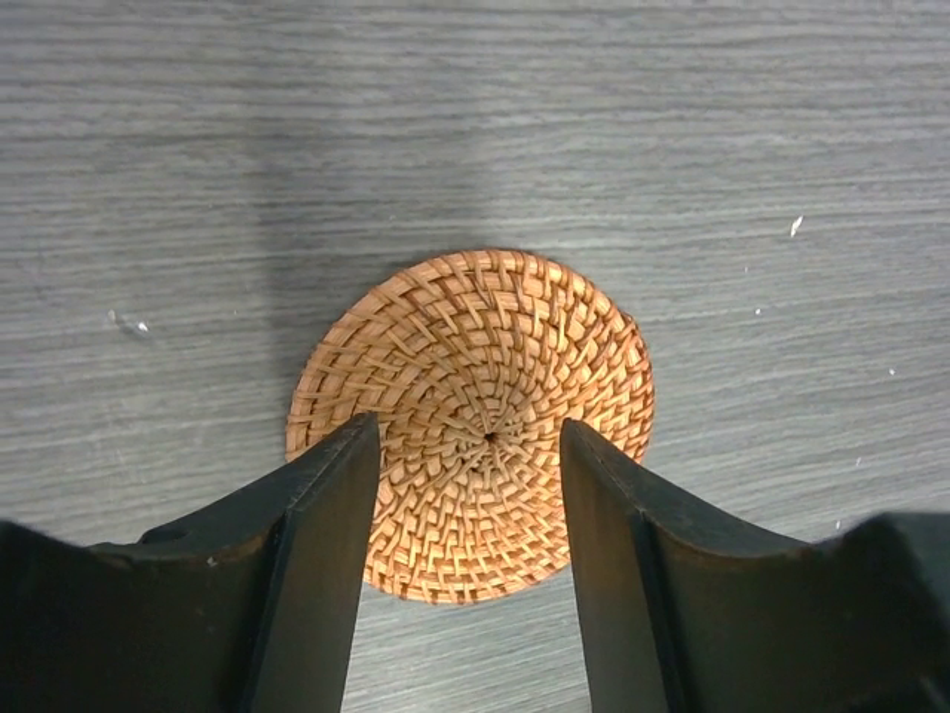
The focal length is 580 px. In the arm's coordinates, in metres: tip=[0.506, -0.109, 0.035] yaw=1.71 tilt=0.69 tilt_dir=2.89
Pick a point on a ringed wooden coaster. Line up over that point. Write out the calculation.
Ringed wooden coaster: at (477, 348)
Where the gripper would land: (459, 416)
Offset right in the picture ≈ 0.005 m
Offset up in the picture ≈ 0.019 m
Picture right, in the arm's axes = (cos(yaw), sin(yaw)) = (cos(1.71), sin(1.71)) = (-0.139, 0.990)
Picture up, in the arm's axes = (-sin(yaw), cos(yaw)) = (-0.990, -0.139)
Move = offset right × picture right + offset up × picture up = 0.005 × (-0.139, 0.990) + 0.019 × (-0.990, -0.139) = (-0.020, 0.002) m
Target = tip + move = (0.506, -0.109) + (-0.020, 0.002) = (0.486, -0.107) m
Length of the move = √((-0.020)² + 0.002²) = 0.02010 m
Lined up already (within 0.02 m)? 0.02010 ≥ 0.02, so no
